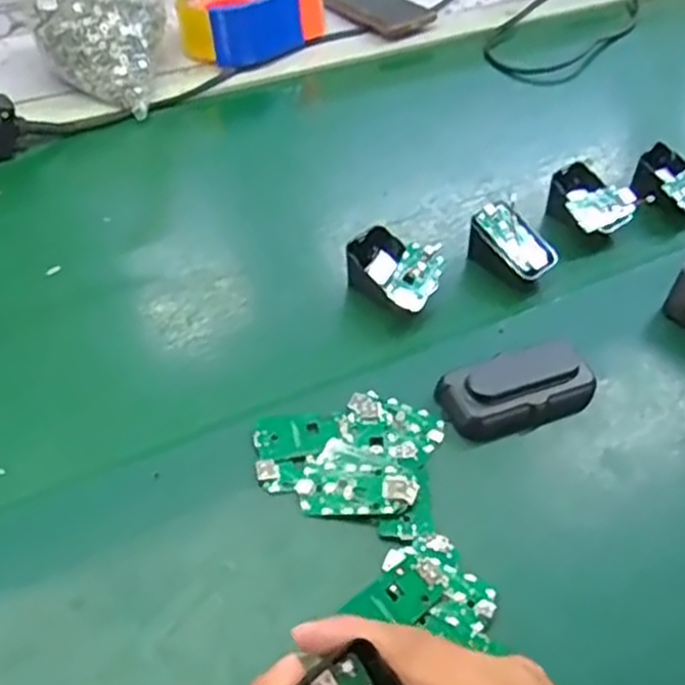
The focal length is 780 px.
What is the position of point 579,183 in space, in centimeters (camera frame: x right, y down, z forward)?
(20.9, -14.0, 69.0)

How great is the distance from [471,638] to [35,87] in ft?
2.30

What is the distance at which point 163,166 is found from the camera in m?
0.86

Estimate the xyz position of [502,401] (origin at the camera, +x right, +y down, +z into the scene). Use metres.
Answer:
(0.105, 0.039, 0.512)

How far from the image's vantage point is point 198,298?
1.985 ft

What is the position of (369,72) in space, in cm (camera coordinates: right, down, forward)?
(3.2, -32.2, 93.3)

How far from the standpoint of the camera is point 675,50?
1200 millimetres

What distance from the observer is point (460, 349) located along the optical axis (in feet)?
1.88

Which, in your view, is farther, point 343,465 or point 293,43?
point 293,43

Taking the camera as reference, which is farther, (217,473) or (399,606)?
(217,473)

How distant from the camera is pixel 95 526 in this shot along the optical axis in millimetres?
465

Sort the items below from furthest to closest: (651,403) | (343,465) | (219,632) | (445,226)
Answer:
(445,226), (651,403), (343,465), (219,632)

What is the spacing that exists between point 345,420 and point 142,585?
0.16 metres

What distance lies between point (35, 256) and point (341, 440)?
30.9 cm

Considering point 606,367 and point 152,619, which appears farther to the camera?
point 606,367

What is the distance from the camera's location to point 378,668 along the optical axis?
27.9 centimetres

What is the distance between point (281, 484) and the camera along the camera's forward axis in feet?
1.57

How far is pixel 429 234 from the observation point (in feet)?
2.22

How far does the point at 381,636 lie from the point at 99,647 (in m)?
0.20

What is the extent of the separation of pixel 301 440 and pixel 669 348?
0.30 metres

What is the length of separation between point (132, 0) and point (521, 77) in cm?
43.3

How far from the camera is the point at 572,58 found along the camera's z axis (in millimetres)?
928

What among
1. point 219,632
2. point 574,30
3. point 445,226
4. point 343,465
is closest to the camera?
point 219,632
